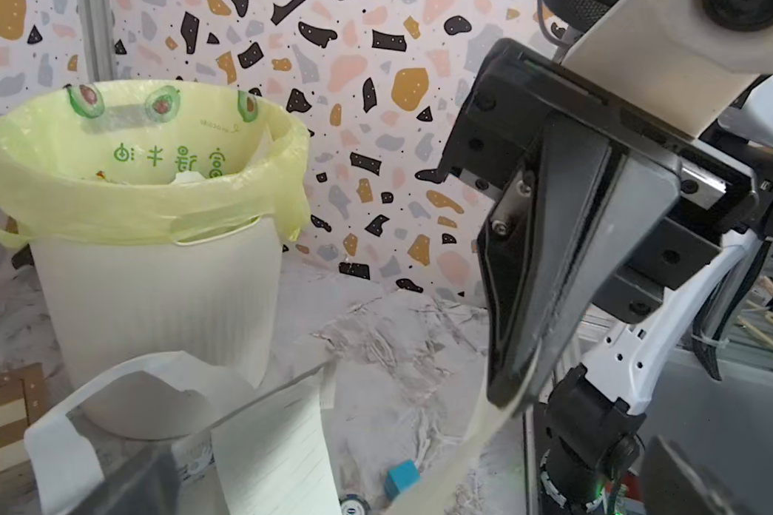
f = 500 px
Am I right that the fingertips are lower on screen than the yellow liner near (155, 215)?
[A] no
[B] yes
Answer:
B
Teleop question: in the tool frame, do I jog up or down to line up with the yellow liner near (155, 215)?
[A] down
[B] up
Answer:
A
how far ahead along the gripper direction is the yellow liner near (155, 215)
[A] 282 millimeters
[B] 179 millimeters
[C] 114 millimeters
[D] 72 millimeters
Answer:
A
